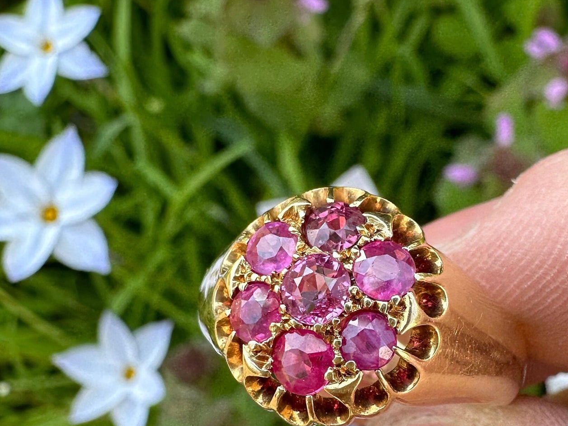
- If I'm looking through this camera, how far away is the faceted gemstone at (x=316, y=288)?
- 6.4 cm.
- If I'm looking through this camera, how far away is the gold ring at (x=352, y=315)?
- 6.5 cm.
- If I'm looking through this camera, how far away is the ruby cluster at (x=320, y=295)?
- 6.4 cm.
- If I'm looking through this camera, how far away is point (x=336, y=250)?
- 6.5 cm.
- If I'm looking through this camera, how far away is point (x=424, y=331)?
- 6.7 cm.
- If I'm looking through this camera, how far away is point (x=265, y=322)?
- 6.5 cm.
